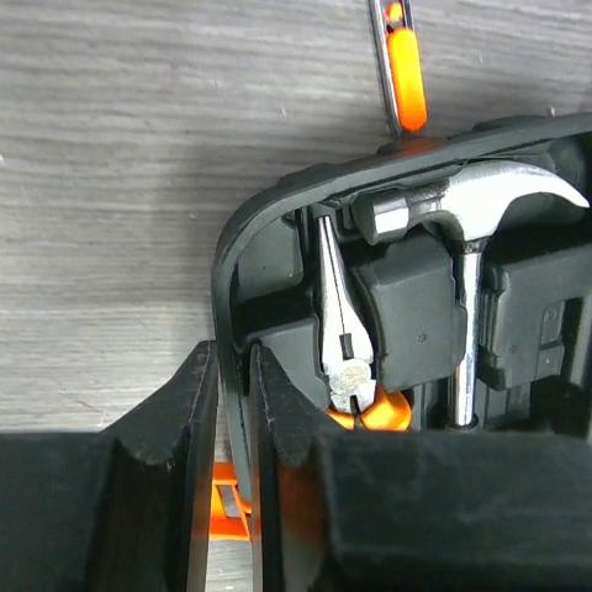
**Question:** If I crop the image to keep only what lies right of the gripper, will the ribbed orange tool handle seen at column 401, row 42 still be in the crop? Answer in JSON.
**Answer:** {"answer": "yes"}

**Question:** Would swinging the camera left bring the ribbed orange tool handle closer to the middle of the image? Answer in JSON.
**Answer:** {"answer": "no"}

